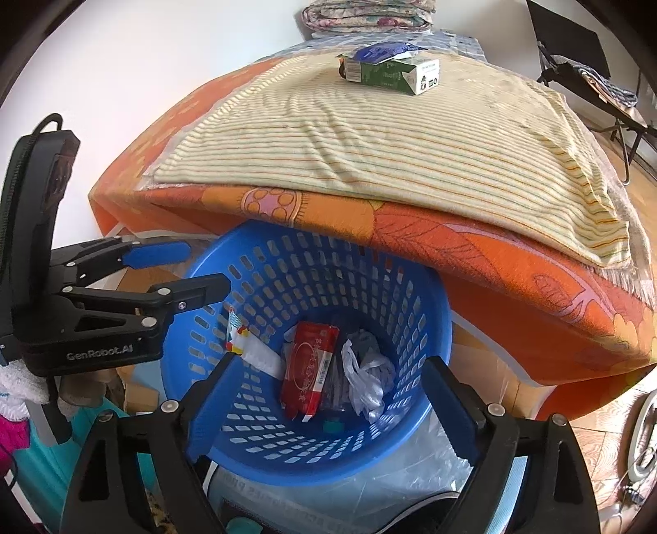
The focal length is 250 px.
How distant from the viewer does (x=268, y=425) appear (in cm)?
27.5

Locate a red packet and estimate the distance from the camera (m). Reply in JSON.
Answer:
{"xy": [310, 365], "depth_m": 0.360}

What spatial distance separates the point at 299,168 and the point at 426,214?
0.105 m

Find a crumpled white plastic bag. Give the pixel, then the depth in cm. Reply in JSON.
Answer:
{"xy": [367, 379], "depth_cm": 32.8}

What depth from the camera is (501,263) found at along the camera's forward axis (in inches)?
4.94

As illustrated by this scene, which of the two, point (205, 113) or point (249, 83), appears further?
point (249, 83)

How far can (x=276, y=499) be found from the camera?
31.1 centimetres

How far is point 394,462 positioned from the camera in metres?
0.316

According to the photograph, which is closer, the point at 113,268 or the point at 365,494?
the point at 113,268

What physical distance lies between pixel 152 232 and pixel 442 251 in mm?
640

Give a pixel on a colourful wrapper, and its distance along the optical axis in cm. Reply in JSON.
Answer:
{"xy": [238, 333], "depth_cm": 29.6}

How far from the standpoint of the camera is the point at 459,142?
168 millimetres

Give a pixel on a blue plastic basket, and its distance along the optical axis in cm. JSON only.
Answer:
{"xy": [415, 304], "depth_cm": 22.6}

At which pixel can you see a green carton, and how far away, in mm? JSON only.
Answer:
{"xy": [390, 71], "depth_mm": 209}

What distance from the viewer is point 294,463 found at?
5.97 inches

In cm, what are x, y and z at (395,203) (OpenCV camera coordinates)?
(4.2, -5.3, 15.6)

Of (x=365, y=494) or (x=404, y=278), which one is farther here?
(x=365, y=494)

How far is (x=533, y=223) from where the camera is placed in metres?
0.125

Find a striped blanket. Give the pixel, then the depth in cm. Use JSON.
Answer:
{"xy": [390, 139], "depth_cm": 18.1}

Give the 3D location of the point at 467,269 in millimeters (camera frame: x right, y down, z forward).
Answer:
(79, -9, 131)

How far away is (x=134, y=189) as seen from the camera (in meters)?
0.279

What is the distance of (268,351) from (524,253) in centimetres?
34.9

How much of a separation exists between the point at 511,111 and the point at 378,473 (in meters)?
0.539
